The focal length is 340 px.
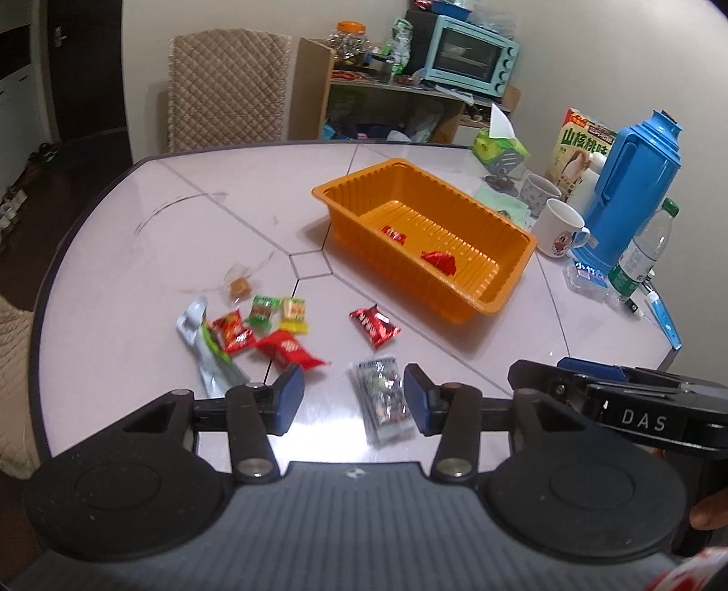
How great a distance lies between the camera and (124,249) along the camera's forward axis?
1.281 ft

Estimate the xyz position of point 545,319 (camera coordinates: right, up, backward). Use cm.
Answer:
(28.0, -4.7, -44.4)

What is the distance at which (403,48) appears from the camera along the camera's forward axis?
1.139m

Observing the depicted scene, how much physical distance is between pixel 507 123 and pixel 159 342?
84.9cm

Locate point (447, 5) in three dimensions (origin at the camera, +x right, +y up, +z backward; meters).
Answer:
(0.354, 1.087, -0.934)

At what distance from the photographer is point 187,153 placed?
1.927ft

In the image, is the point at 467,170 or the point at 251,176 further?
the point at 467,170

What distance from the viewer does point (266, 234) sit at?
0.458 m

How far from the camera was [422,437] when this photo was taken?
30.1cm

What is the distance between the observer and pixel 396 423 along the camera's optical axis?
28.5 cm

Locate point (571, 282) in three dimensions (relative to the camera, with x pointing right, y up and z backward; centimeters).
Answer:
(37.7, 0.8, -50.7)

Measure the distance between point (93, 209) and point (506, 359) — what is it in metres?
0.664

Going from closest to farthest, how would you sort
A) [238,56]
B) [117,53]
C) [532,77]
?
[238,56]
[532,77]
[117,53]

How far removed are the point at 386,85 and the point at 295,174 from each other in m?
0.723

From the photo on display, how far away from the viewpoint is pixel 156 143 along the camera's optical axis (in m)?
1.220

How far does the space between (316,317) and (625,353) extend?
1.651ft

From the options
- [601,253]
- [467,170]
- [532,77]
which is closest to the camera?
[601,253]

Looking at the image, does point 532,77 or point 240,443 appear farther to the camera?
point 532,77

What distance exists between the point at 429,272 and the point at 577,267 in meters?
0.337

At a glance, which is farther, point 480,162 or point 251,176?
point 480,162

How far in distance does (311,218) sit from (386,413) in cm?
31.5

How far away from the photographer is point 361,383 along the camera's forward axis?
0.314 m

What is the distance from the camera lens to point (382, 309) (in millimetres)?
402
